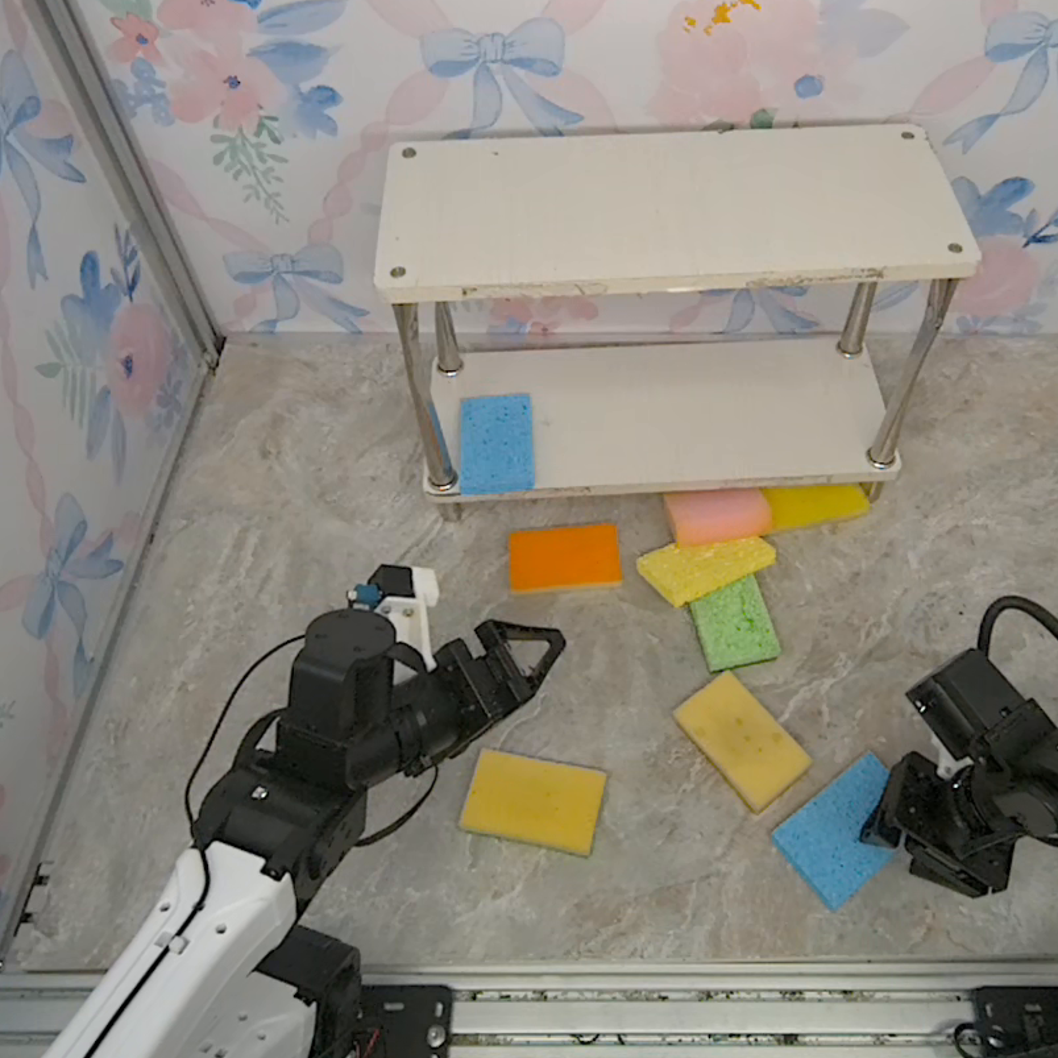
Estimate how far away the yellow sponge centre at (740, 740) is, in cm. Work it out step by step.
True span ≈ 12.1 cm
Endpoints: (692, 691), (789, 789)
Span in the image = √((789 − 692)² + (789 − 691)²) = 138 px
Focal length ≈ 980 px
Depth = focal length × true span / span in the image = 980 × 12.1 / 138 = 85.9 cm
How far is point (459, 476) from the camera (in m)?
1.008
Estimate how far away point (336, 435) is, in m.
1.135
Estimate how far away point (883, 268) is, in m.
0.809
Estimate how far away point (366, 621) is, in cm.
64.5
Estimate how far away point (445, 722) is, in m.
0.698
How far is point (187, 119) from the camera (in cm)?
102.6
